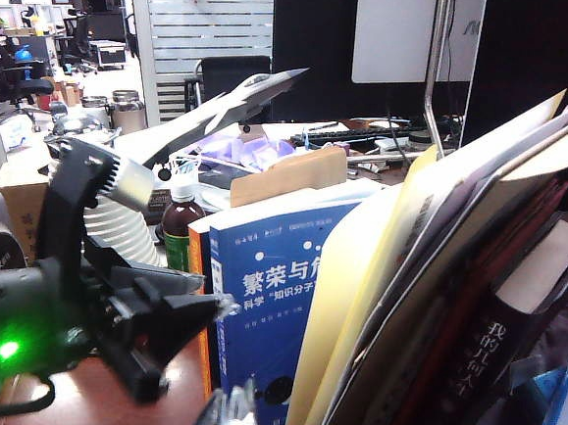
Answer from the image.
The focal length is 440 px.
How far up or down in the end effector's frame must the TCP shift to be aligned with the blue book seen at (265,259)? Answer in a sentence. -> The up/down offset of the blue book seen at (265,259) from the tool axis, in the tool frame, is 0.118 metres down.
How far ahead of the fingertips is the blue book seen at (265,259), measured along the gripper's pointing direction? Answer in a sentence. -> Projected onto the approach axis, the distance from the fingertips to the blue book seen at (265,259) comes to 0.218 metres.
